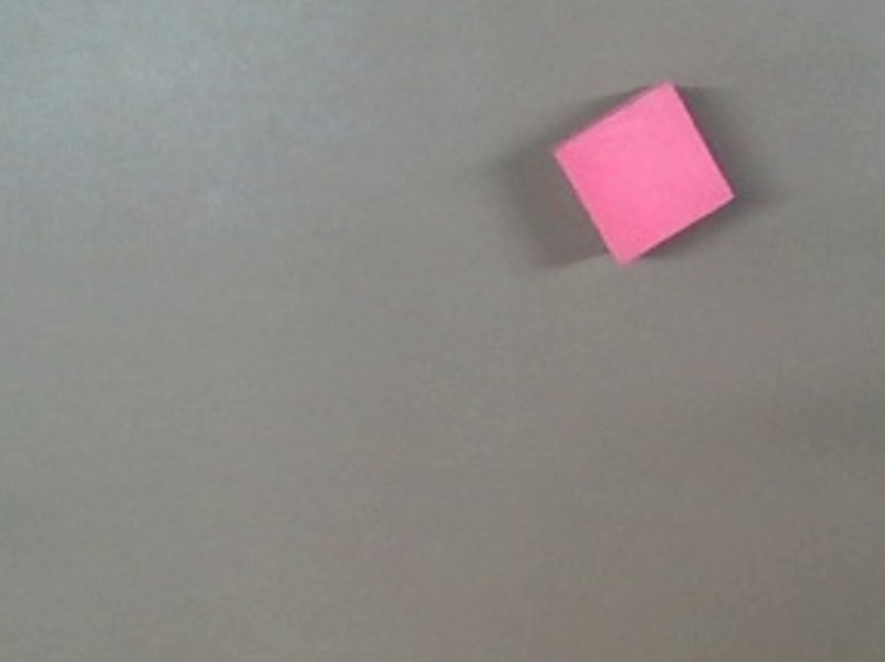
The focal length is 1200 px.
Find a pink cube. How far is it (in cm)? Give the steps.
Location: (642, 168)
Edge pixels: (609, 112), (677, 230)
Size in pixels = sqrt((677 - 609)^2 + (230 - 112)^2) = 136 px
Real size: about 6.0 cm
Depth = focal length * real size / size in pixels = 1200 * 6.0 / 136 = 52.9 cm
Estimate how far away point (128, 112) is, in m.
0.58
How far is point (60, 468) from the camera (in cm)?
62.2
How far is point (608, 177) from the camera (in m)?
0.53
